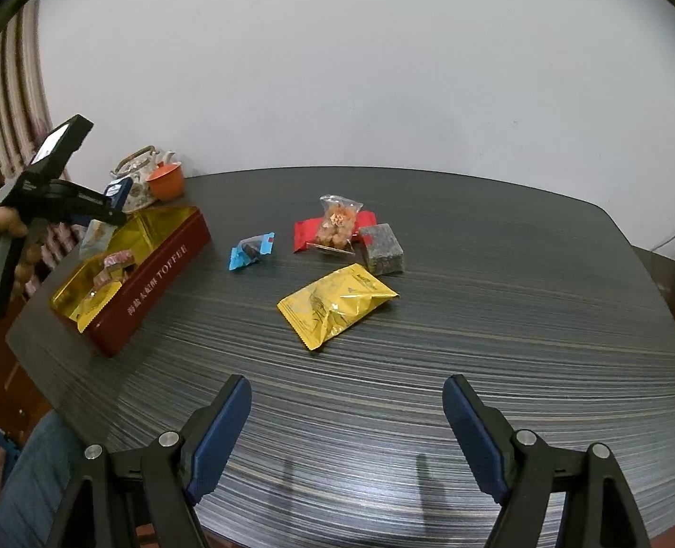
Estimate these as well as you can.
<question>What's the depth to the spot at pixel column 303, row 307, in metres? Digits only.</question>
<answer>0.267</answer>
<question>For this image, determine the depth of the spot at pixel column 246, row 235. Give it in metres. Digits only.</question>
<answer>0.396</answer>
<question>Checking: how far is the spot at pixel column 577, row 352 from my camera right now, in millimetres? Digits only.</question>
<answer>200</answer>
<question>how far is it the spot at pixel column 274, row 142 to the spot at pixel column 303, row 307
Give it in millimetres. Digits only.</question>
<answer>436</answer>
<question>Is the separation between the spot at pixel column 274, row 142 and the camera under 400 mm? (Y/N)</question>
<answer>N</answer>
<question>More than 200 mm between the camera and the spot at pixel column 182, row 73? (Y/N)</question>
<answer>Y</answer>
